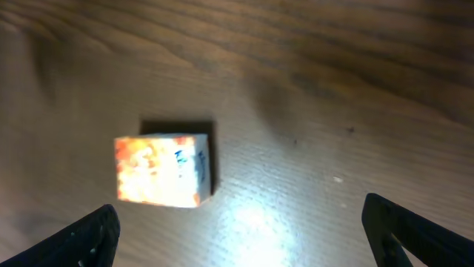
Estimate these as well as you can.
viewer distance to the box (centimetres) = 17.5
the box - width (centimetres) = 7.5
